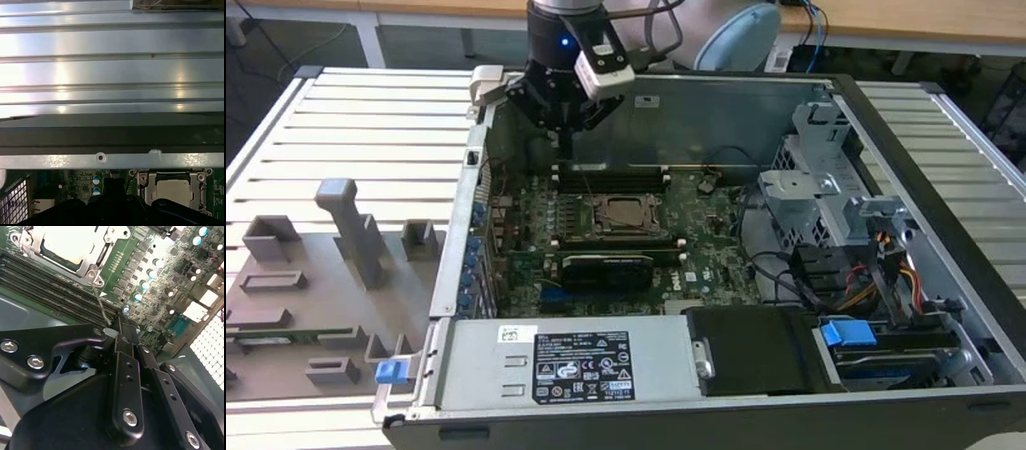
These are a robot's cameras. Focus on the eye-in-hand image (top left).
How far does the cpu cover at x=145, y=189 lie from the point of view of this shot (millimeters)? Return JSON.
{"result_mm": 224}
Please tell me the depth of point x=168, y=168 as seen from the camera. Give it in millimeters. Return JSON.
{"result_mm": 80}
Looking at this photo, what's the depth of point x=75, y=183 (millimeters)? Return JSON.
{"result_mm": 227}
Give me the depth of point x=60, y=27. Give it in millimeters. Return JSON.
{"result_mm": 240}
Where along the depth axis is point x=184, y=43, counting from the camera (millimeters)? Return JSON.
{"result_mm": 249}
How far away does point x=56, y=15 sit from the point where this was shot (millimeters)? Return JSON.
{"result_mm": 238}
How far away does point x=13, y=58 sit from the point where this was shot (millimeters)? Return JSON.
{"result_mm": 239}
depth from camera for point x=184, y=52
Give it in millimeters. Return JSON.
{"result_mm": 250}
